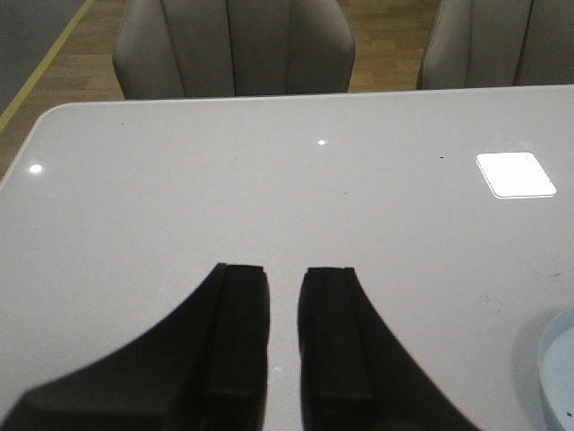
[request] Quick sanity check: the point at (x=368, y=343) more than 40 mm out from the camera?
[reply] yep
[request] Could you estimate how far the point at (x=203, y=127) is from the camera (millimeters)? Digits only.
[reply] 716
[request] camera to the point at (x=459, y=259) distance pls
(Unit: millimeters) Digits only.
[reply] 516
[request] I want to know how far the point at (x=491, y=85) is from the camera. (Unit: millimeters) Digits only.
[reply] 960
[request] Could you tell me how far apart the point at (x=368, y=343) and the point at (x=203, y=127) really are (millimeters)? Digits only.
[reply] 665
[request] What's the range from the camera to the point at (x=186, y=139) (millimeters)? Digits only.
[reply] 690
[request] Order the point at (x=284, y=328) and the point at (x=160, y=89) by distance to the camera: which is closest?
[reply] point at (x=284, y=328)
[request] Determine the distance from the point at (x=459, y=259) to the point at (x=284, y=328). (Unit: millimeters) Digits only.
[reply] 222
